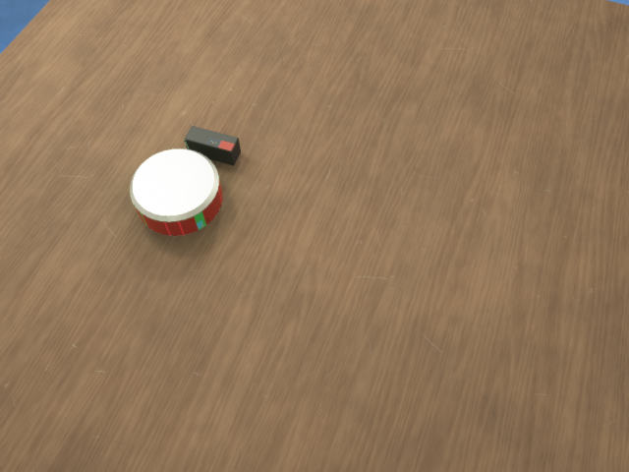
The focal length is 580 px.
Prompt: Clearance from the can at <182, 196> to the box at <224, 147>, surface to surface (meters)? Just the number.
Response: 0.015

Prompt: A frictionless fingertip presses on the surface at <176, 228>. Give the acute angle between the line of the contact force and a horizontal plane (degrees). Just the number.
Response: 0

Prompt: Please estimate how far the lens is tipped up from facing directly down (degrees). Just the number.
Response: 30

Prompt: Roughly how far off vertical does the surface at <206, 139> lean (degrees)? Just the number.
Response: 88

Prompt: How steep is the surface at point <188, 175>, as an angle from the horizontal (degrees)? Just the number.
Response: 0

